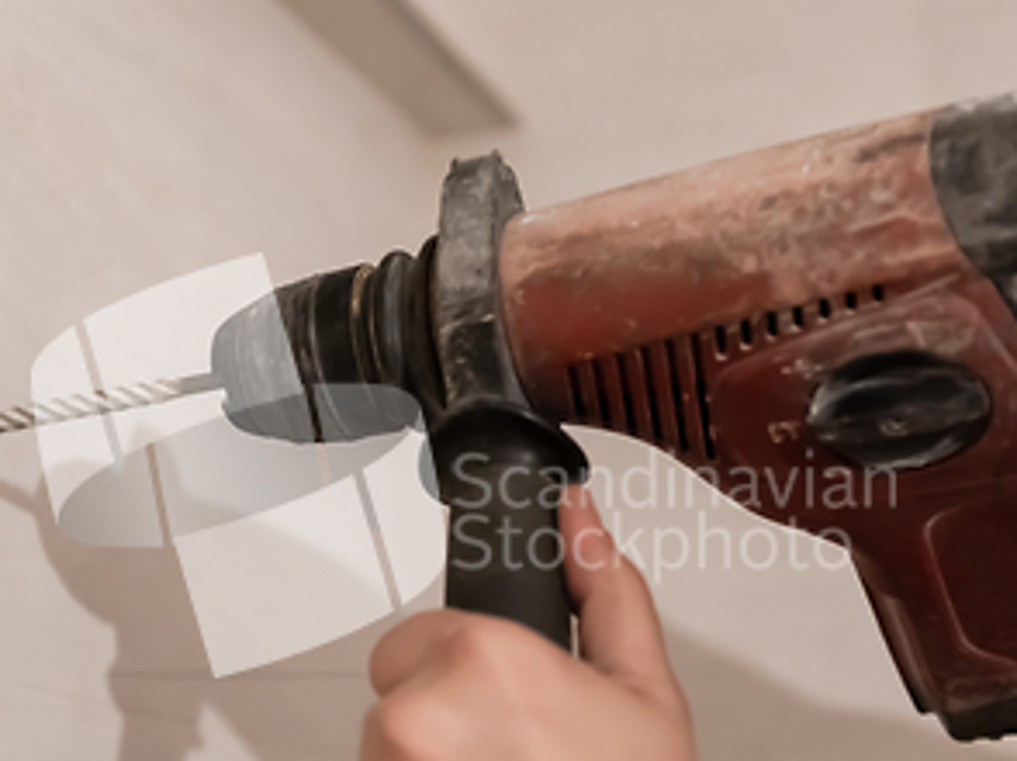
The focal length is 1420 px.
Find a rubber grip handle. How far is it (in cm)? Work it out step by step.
Pixel: (506, 517)
Opposite edges: (489, 406), (527, 627)
Apparent span = sqrt((527 - 489)^2 + (627 - 406)^2) = 224 px
Actual span: about 6.6 cm
Depth = focal length * actual span / apparent span = 1420 * 6.6 / 224 = 41.8 cm
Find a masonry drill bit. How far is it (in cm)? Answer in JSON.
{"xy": [53, 409], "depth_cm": 51.7}
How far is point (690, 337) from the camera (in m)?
0.447
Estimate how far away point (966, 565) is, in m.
0.489
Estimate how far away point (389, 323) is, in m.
0.470
